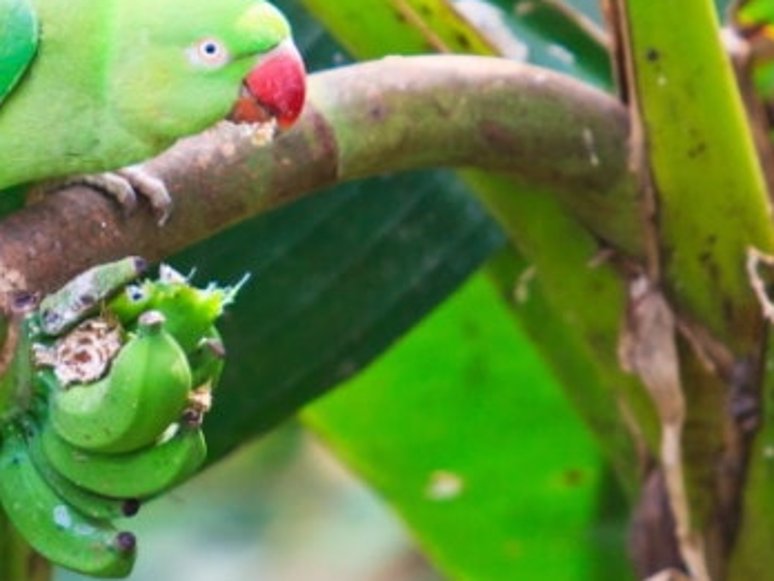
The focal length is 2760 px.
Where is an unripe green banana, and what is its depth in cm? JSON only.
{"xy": [127, 466], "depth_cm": 100.5}
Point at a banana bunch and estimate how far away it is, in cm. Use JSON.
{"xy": [78, 432], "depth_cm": 99.8}
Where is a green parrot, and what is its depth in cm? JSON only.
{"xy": [3, 83], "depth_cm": 119.3}
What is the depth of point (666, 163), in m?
1.21
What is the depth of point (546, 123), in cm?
117.0
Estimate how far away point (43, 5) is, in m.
1.20
